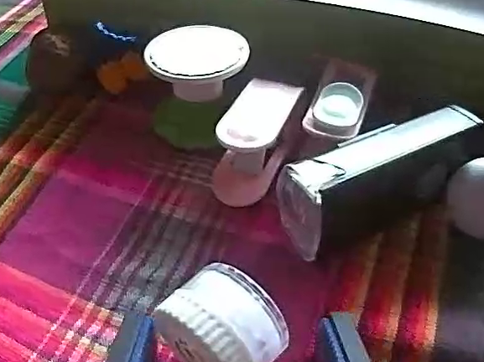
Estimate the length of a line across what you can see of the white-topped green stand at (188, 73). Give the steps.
Physical size: about 4.2 cm
Endpoints: (164, 139), (207, 25)
Apparent size = sqrt((207 - 164)^2 + (139 - 25)^2) = 122 px
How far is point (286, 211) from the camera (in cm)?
14.4
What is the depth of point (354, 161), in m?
0.135
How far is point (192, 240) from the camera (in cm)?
15.0
